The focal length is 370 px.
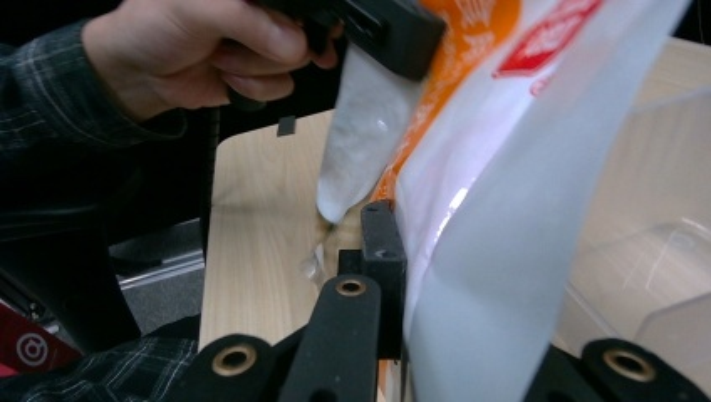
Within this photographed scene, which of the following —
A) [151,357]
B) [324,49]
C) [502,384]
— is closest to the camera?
[502,384]

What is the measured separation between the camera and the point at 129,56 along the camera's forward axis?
0.197 m

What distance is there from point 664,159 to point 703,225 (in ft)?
0.189

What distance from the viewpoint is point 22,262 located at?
32.5cm

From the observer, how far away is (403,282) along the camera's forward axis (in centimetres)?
7.9

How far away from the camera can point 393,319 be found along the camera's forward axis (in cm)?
7.9

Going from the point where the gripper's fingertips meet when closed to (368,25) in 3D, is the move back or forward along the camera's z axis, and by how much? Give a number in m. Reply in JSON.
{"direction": "forward", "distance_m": 0.022}

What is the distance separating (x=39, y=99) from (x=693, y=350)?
1.193ft

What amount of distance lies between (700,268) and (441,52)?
0.215 meters

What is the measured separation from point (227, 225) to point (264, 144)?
13.5cm

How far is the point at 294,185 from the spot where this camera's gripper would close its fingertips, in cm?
24.8

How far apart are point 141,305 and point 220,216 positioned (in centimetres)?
95.3

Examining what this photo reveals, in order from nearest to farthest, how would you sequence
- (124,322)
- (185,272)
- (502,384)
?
(502,384)
(124,322)
(185,272)

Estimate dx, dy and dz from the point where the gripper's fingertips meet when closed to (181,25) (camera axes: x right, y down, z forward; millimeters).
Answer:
(-92, -91, 62)

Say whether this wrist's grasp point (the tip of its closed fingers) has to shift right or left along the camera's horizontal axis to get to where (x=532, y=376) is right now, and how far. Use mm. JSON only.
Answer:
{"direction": "right", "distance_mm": 17}

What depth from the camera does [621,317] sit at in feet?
0.651

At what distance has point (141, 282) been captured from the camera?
1.146m

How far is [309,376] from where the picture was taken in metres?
0.052

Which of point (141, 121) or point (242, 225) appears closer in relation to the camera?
point (141, 121)

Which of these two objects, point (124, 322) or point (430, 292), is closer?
point (430, 292)

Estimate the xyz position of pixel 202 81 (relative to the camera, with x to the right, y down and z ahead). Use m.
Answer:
(-0.091, -0.071, 0.216)

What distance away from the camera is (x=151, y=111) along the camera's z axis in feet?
0.773

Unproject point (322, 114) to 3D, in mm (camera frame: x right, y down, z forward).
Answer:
(-41, -109, 460)

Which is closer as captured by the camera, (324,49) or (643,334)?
(643,334)

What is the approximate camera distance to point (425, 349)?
6.9 centimetres

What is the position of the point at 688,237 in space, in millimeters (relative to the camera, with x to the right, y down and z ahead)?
(213, 23, 231)

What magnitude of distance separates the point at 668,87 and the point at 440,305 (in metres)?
0.456
